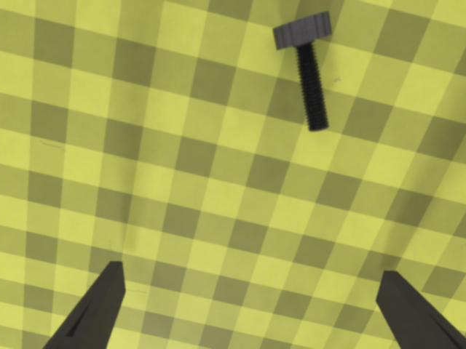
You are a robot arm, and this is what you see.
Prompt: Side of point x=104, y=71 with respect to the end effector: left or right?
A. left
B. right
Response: A

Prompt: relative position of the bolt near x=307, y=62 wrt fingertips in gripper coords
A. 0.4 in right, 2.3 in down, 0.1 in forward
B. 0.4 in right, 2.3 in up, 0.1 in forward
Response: B

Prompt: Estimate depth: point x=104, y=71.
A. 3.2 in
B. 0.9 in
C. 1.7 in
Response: A

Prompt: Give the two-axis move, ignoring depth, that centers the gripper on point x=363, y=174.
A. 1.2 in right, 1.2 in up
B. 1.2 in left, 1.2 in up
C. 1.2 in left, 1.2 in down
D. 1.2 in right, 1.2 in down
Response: A

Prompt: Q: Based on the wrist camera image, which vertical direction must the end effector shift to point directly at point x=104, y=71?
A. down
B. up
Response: B

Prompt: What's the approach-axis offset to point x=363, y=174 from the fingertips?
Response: 0.3 in

